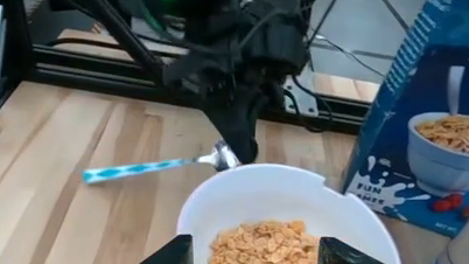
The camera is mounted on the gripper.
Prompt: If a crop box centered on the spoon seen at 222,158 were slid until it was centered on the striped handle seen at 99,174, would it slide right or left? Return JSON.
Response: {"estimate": "left"}

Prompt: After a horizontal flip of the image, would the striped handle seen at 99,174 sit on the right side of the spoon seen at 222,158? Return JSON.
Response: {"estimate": "yes"}

